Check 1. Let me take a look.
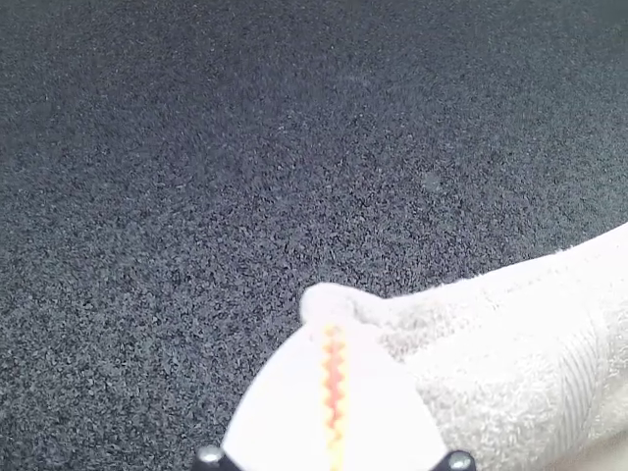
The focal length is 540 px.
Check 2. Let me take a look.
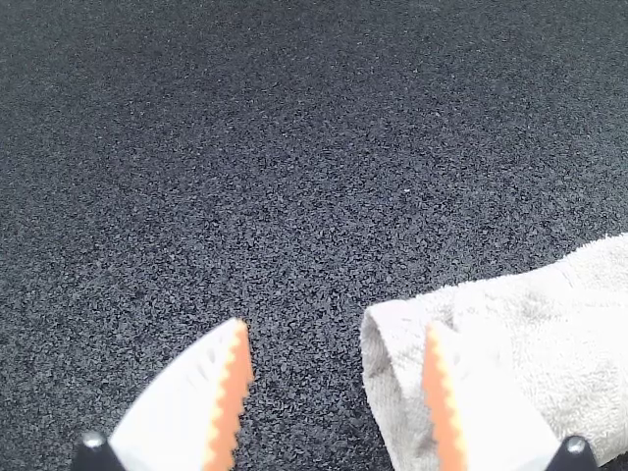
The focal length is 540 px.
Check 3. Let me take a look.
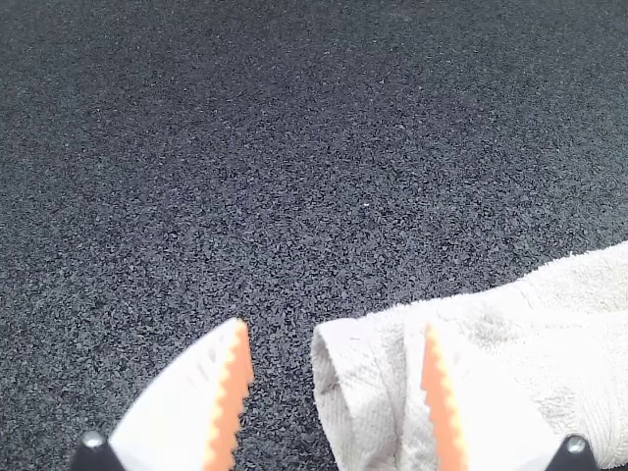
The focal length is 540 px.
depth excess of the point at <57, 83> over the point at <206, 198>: 45 mm
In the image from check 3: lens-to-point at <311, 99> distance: 286 mm
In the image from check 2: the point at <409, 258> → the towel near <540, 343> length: 82 mm
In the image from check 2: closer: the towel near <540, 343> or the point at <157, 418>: The point at <157, 418>
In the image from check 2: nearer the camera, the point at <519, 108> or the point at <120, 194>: The point at <120, 194>
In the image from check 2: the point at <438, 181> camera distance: 252 mm
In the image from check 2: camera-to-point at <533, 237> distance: 236 mm
